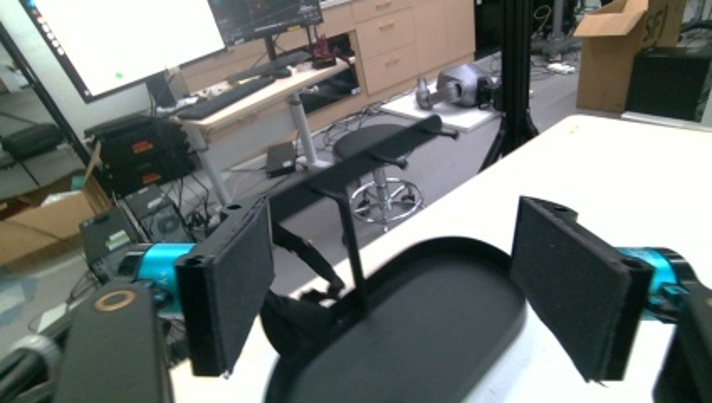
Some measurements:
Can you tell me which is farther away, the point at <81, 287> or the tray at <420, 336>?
point at <81, 287>

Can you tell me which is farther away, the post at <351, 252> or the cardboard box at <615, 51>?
cardboard box

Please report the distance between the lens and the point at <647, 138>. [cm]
61.6

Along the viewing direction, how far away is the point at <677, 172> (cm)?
52.1

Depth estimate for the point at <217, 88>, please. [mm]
1714

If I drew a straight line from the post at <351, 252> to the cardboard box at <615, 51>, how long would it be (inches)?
89.2

